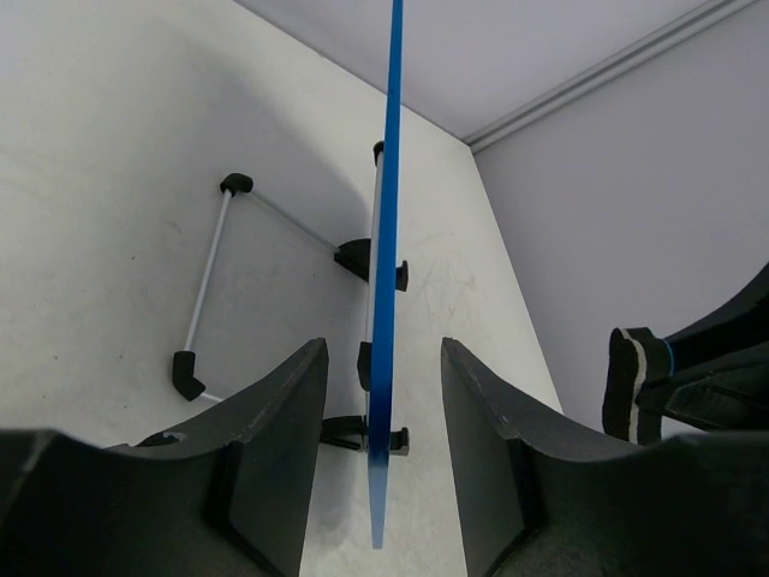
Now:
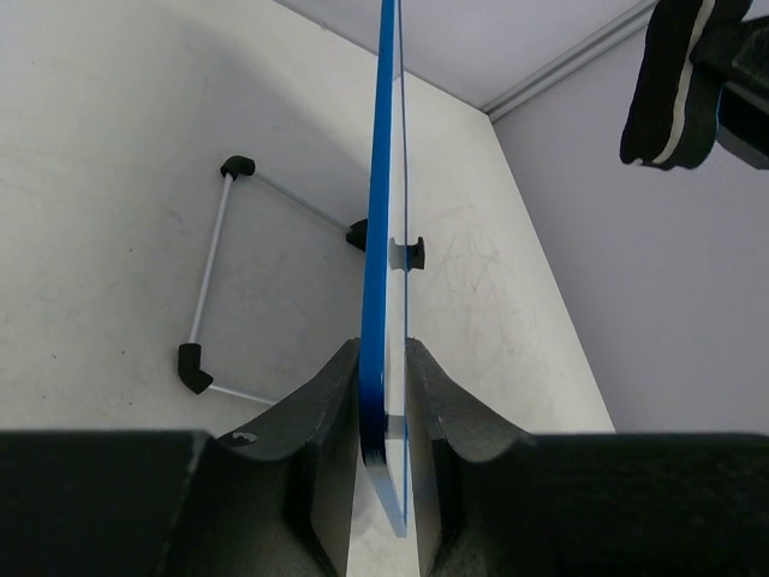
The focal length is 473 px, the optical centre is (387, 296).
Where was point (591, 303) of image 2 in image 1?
[560, 332]
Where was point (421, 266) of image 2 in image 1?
[403, 288]
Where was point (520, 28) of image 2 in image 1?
[504, 68]
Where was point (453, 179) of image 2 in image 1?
[435, 206]
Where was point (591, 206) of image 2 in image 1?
[563, 239]
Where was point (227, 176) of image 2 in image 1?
[226, 191]
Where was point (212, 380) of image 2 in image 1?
[204, 388]
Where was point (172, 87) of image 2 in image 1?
[178, 103]
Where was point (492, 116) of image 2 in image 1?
[473, 147]
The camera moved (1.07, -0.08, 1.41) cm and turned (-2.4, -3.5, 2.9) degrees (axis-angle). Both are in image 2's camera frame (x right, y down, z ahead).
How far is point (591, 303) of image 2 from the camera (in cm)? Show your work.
In image 1: (560, 332)
Lens distortion: small
Corrected for the turn = (560, 332) rotated by (2.4, 3.5, -2.9) degrees = (594, 303)
Disparity in x = 594 - 591 = 3 px, too small to triangulate
Depth ≈ 77.1 cm
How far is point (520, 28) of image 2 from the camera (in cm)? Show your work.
In image 1: (504, 68)
Lens distortion: small
Corrected for the turn = (504, 68) rotated by (2.4, 3.5, -2.9) degrees = (525, 32)
Disparity in x = 525 - 520 = 5 px, too small to triangulate
Depth ≈ 64.7 cm
